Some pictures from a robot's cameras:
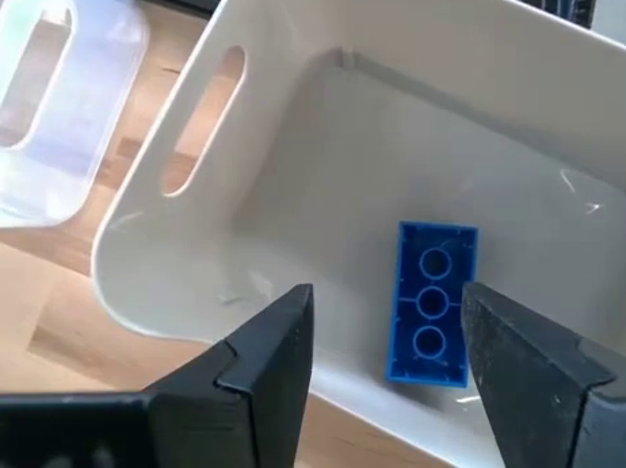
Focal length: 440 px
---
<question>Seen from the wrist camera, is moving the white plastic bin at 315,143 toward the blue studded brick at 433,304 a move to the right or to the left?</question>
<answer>right</answer>
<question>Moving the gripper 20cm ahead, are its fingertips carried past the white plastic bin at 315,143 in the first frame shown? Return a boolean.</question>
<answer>true</answer>
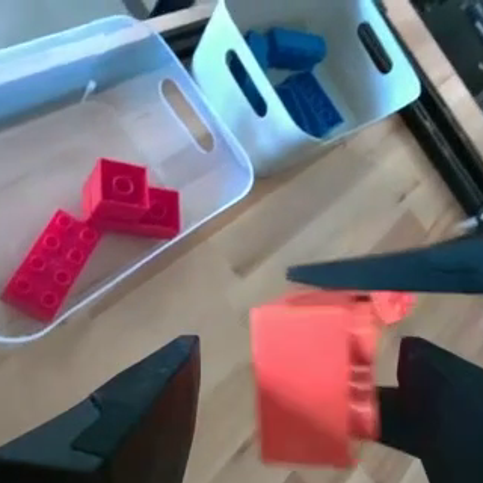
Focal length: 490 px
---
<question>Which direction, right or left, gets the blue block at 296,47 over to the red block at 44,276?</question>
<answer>left</answer>
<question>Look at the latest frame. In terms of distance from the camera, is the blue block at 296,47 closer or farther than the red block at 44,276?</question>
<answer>farther</answer>
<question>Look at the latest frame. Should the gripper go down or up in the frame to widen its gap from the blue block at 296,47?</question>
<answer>down</answer>
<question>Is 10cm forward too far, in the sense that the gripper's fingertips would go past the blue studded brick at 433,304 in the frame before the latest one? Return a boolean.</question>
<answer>true</answer>
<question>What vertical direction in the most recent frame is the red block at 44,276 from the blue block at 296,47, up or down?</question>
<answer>down</answer>
